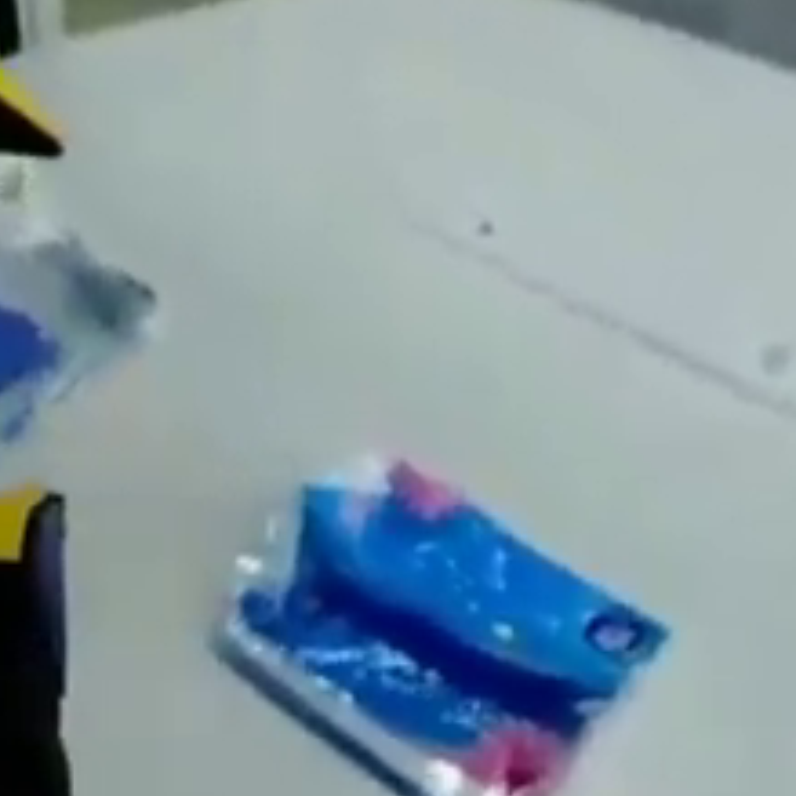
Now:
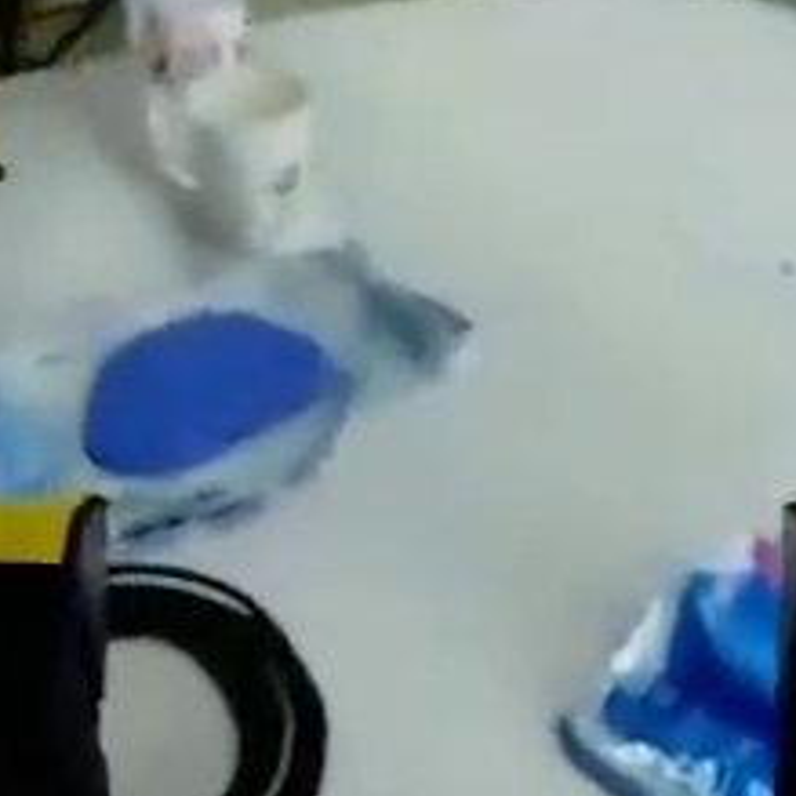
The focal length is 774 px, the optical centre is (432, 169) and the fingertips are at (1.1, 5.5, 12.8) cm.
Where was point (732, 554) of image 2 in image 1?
[362, 476]
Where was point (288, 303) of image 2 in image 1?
[15, 289]
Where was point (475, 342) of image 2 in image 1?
[162, 311]
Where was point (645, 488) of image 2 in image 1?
[308, 428]
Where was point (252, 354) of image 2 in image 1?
out of view
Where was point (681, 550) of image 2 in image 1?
[315, 473]
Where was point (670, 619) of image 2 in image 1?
[294, 531]
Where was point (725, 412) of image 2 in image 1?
[397, 359]
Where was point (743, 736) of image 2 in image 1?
[384, 646]
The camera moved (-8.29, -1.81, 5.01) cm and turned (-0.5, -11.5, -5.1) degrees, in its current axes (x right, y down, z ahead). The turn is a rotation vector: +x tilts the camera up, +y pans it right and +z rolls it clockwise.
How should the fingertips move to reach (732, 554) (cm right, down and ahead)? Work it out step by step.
In image 1: (362, 476)
Lens distortion: too large to triangulate
Depth by eye ≈ 22.9 cm
Right of the camera ≈ 10.4 cm
Down from the camera ≈ 13.3 cm
Offset = (right, down, depth) - fingertips = (10.4, 13.3, 22.9) - (1.1, 5.5, 12.8) = (9.3, 7.8, 10.1) cm
Between the fingers? no
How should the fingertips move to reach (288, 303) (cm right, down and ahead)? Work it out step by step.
In image 1: (15, 289)
Lens distortion: too large to triangulate
Depth by eye ≈ 35.5 cm
Right of the camera ≈ -6.7 cm
Down from the camera ≈ 6.3 cm
Offset = (right, down, depth) - fingertips = (-6.7, 6.3, 35.5) - (1.1, 5.5, 12.8) = (-7.8, 0.8, 22.7) cm
Between the fingers? no
